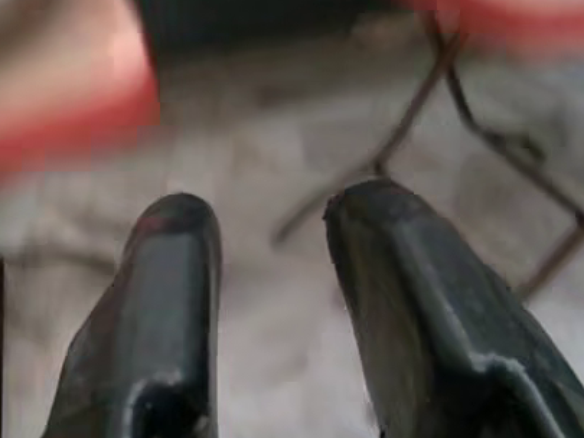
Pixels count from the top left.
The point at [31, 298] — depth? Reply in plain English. The distance between the lens and the point at [31, 298] is 854 millimeters.
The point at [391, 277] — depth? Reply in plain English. The distance between the lens and the point at [391, 277] is 73 millimeters.
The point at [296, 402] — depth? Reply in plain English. The distance between the lens and the point at [296, 402] is 810 millimeters.
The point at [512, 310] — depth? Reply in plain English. The distance between the lens and the point at [512, 310] is 71 millimeters.
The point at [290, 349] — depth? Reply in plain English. The distance between the lens and the point at [290, 349] is 843 millimeters.
